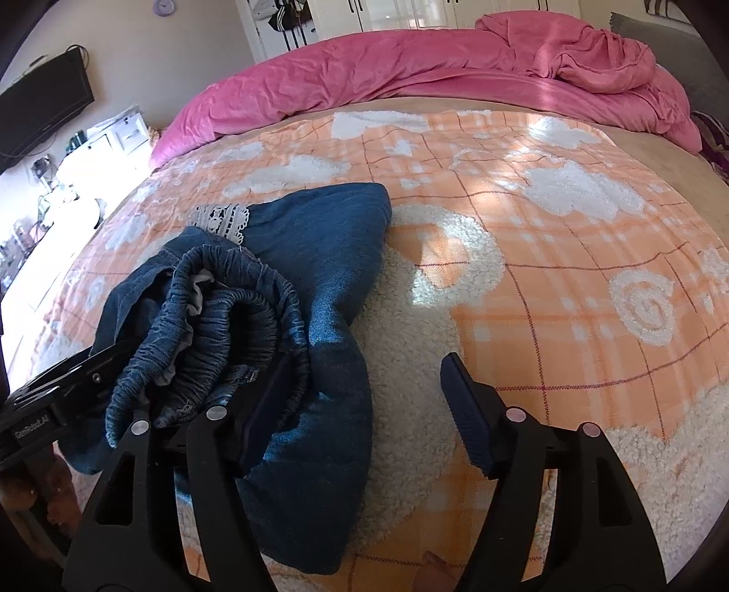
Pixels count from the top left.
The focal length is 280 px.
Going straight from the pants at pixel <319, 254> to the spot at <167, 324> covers 8.5 cm.
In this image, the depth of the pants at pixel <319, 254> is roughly 14.9 cm.
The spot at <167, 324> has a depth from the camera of 9.8 cm.
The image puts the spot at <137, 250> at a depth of 28.7 cm.
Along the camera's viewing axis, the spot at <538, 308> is 13.2 cm out.
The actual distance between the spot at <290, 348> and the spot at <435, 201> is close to 15.8 cm.
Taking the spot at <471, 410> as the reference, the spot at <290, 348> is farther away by 3.9 cm.
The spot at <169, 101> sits 139.8 cm from the camera.
